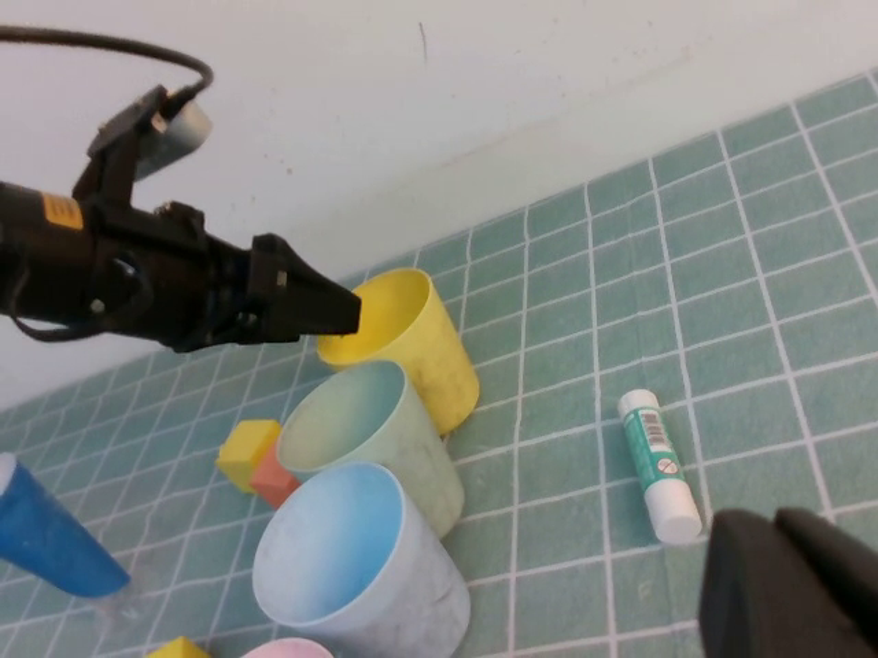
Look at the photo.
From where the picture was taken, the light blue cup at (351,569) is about 40 cm away.
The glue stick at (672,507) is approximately 2 cm in width.
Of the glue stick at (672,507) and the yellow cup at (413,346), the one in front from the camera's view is the glue stick.
